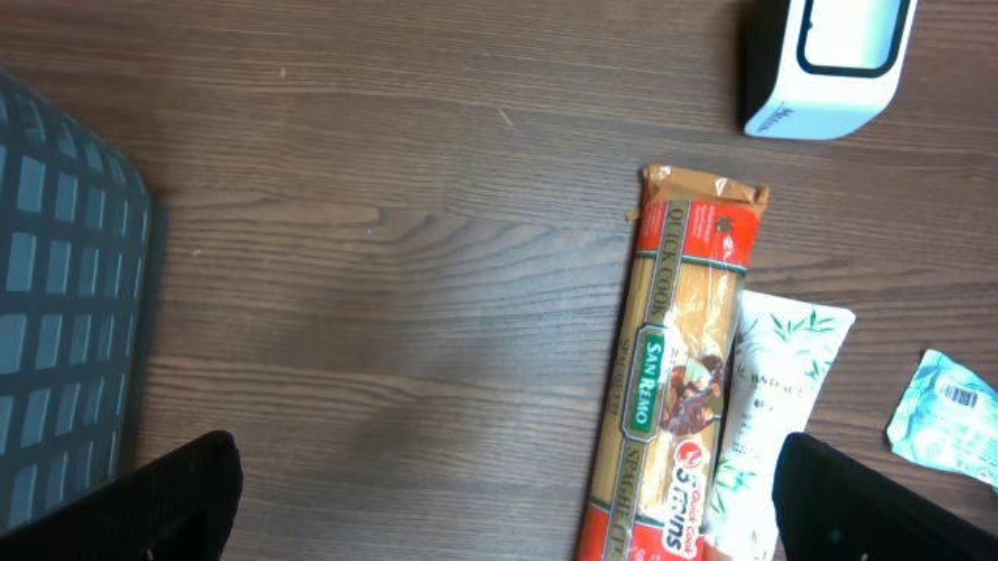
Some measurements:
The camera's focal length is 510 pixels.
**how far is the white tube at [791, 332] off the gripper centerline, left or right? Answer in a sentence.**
Compared with the fingertips, the white tube at [791, 332] sits off to the side by 20.8 centimetres right.

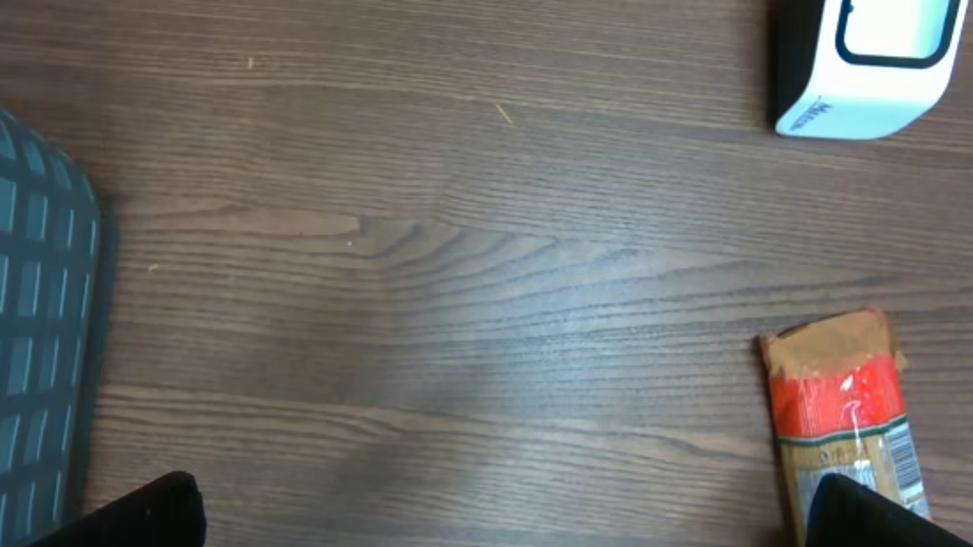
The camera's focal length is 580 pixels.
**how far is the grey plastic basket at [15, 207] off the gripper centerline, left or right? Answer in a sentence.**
Compared with the fingertips, the grey plastic basket at [15, 207] sits off to the side by 22.7 centimetres left.

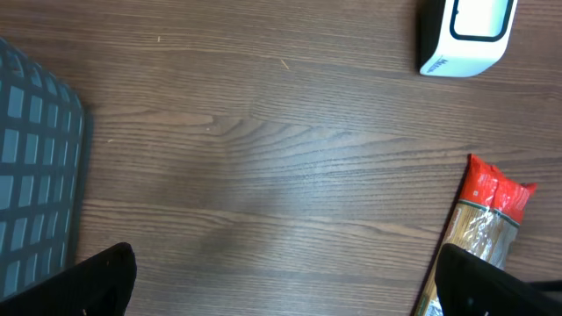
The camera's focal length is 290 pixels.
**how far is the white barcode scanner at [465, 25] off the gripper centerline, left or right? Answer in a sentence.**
Compared with the fingertips, the white barcode scanner at [465, 25] sits off to the side by 22.4 centimetres right.

